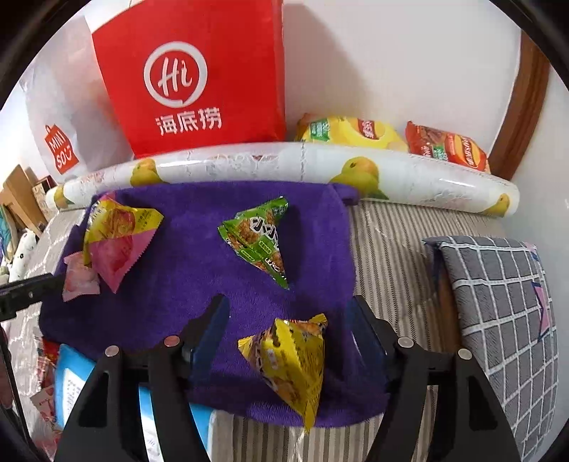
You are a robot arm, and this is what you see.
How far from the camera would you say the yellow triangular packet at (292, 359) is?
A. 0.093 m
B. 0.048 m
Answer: A
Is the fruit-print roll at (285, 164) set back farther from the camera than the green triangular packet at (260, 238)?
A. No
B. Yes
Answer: B
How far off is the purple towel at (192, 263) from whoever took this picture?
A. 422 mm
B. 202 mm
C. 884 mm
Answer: B
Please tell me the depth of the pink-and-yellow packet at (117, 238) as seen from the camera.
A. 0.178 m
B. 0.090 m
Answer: A
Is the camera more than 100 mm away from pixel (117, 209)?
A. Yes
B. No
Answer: A
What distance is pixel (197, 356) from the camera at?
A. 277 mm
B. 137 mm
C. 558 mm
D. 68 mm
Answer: D
